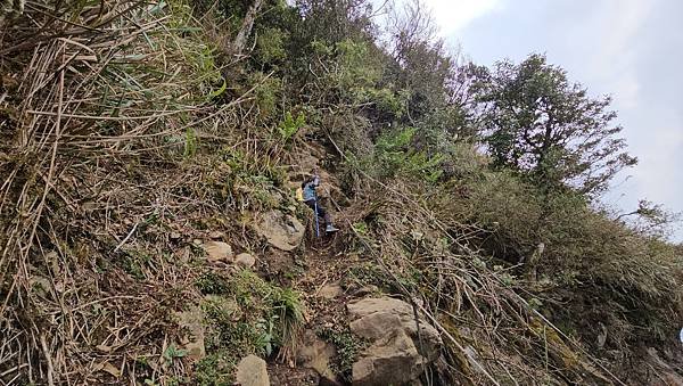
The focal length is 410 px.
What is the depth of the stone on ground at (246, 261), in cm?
263.8
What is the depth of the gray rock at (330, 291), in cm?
292.2
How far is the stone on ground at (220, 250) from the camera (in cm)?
253.6
